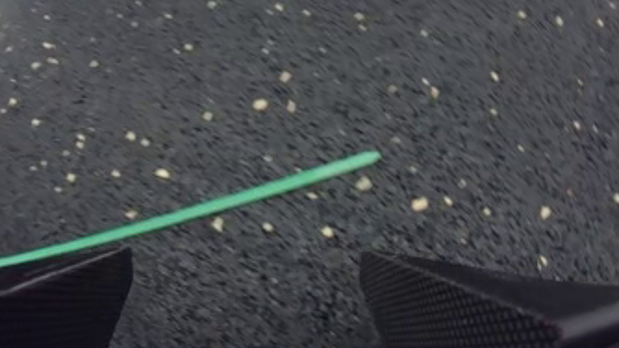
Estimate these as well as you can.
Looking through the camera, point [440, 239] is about 170 millimeters away.
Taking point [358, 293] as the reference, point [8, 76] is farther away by 86 millimeters.
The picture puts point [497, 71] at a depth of 195 millimeters.
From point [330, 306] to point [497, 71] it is 139 millimeters.
